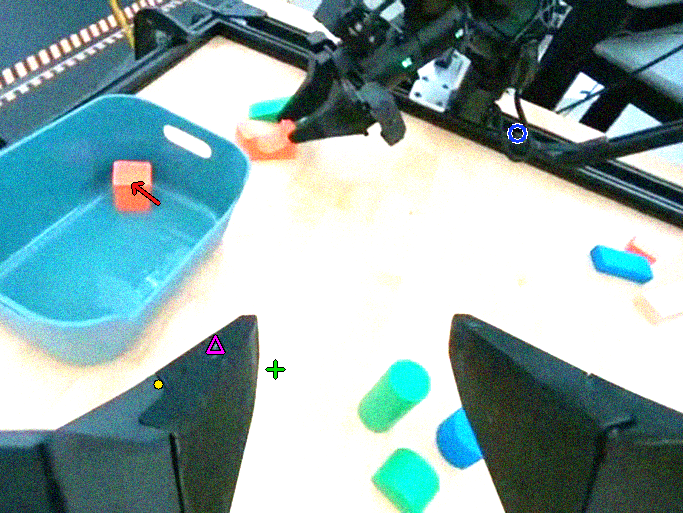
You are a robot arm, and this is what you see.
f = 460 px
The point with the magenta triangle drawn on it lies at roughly 8.5 cm from the camera.
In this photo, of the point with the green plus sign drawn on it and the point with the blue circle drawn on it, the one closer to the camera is the point with the green plus sign drawn on it.
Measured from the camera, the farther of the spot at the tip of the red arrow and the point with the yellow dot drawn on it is the spot at the tip of the red arrow.
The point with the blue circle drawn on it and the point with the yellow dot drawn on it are 64.2 cm apart.
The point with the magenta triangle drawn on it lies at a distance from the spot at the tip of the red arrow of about 33.6 cm.
